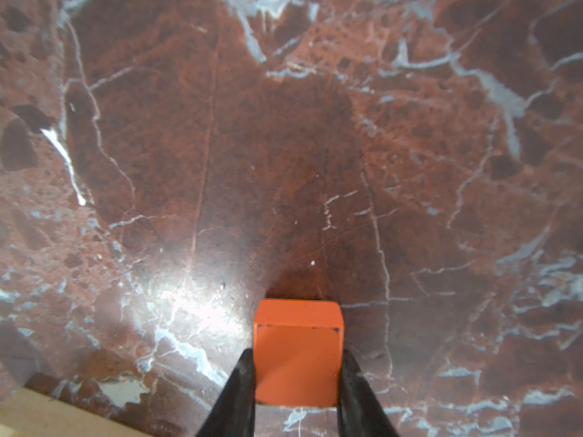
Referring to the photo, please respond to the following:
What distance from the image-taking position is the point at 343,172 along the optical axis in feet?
0.279

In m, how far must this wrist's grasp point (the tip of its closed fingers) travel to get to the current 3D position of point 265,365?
0.016

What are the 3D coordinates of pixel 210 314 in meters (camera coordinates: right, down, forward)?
(-0.032, 0.036, 0.099)

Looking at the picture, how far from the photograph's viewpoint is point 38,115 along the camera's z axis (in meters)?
0.087

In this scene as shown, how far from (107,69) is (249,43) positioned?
0.158 feet

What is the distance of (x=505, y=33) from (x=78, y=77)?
13.7cm

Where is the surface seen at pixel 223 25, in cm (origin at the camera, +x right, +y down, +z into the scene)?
(-2.1, -5.7, 7.8)

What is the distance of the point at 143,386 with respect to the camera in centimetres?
10.7

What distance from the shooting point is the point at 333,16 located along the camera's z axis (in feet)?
0.249

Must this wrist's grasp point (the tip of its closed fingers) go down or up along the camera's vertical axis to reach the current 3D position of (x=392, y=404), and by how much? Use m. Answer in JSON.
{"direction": "down", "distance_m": 0.022}

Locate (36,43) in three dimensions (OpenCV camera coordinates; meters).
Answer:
(-0.084, -0.054, 0.082)

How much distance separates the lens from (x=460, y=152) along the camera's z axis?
0.267 ft

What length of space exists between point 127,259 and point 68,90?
0.058 metres

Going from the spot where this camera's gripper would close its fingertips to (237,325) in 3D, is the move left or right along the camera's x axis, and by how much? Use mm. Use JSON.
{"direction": "left", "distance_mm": 21}

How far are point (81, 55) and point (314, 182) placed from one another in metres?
0.087

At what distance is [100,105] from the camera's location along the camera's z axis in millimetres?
85

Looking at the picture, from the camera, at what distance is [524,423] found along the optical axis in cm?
10.1

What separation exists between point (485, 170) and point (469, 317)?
5.2 centimetres

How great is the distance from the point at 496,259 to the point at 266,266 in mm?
84

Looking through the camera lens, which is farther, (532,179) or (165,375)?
(165,375)

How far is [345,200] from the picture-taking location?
0.285ft

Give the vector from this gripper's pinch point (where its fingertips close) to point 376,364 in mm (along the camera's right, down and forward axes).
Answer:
(35, 4, 5)

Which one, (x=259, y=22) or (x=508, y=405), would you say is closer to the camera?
(x=259, y=22)

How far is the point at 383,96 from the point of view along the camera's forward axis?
0.080 m
